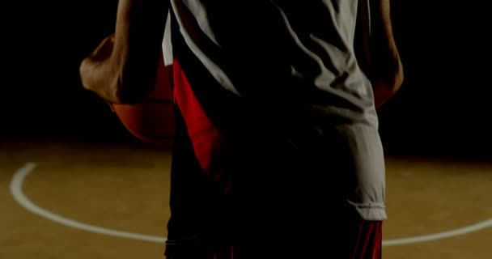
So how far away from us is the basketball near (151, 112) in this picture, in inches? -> 113 inches.
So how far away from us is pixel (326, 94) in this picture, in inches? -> 91 inches.
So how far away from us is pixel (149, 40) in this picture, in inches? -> 90 inches.
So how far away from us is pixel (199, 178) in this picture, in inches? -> 94 inches.
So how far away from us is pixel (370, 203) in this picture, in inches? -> 94 inches.
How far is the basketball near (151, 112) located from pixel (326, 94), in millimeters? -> 647 millimeters.
